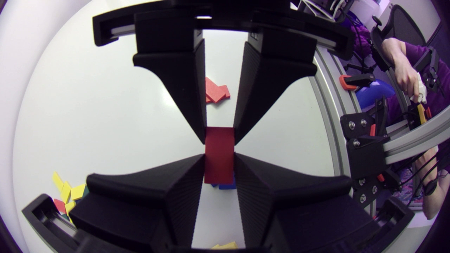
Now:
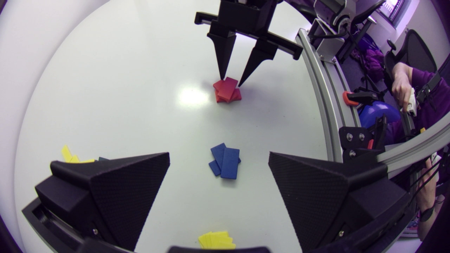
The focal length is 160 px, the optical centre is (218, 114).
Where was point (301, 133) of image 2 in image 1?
[300, 126]
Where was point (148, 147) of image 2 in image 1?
[136, 165]
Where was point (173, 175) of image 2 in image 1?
hidden
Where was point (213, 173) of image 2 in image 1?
[211, 184]
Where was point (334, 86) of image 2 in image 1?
[329, 71]
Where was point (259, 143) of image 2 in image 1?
[256, 143]
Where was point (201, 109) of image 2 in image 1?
hidden
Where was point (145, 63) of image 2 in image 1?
[121, 69]
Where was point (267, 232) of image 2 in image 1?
hidden
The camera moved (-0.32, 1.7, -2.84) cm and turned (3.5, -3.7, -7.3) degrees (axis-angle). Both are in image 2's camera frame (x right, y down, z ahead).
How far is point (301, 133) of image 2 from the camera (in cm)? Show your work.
Match in image 1: (300, 126)
Lens distortion: too large to triangulate
Estimated depth ≈ 24.7 cm
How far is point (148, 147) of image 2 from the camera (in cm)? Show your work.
Match in image 1: (136, 165)
Lens distortion: too large to triangulate
Estimated depth ≈ 22.6 cm
